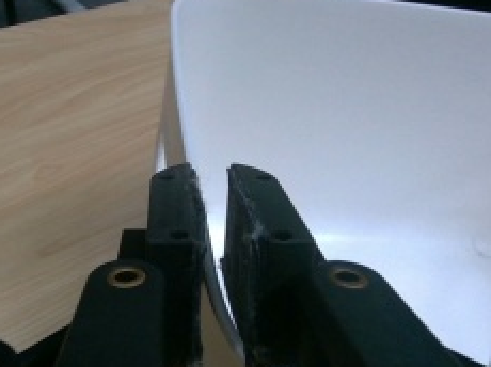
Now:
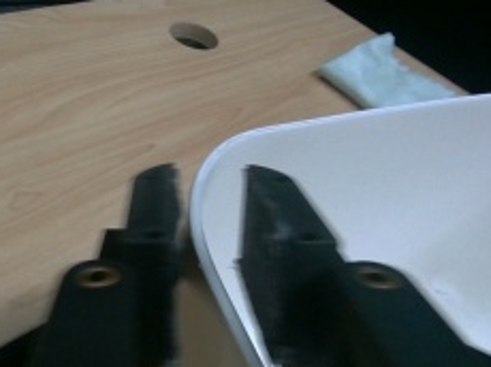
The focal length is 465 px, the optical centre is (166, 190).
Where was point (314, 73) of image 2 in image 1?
hidden
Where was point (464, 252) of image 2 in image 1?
[446, 184]
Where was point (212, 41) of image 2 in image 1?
hidden
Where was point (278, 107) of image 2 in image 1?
hidden
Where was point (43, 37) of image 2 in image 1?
[60, 39]
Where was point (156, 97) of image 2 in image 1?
[163, 82]
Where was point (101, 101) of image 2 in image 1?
[113, 88]
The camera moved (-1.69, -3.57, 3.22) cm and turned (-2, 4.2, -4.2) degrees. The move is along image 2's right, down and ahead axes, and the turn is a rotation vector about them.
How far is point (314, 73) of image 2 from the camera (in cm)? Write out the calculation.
Same point in image 1: hidden, so can't triangulate
Estimated depth ~ 46.0 cm
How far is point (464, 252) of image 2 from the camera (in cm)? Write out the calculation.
Same point in image 1: (446, 184)
Lens distortion: small
With the camera's turn undone = (446, 184) rotated by (2, -4.2, 4.2) degrees = (402, 187)
Parallax in y = 187 - 252 = -65 px
Pixels from centre = 187 - 190 = -3 px
Depth = (focal length * move down - pixels from centre * move ahead) / parallax = (465 * (-3.57) - (-3) * 3.22) / (-65) = (-1660.05 - (-9.66)) / (-65) = -1650.39 / (-65) = 25.4 cm
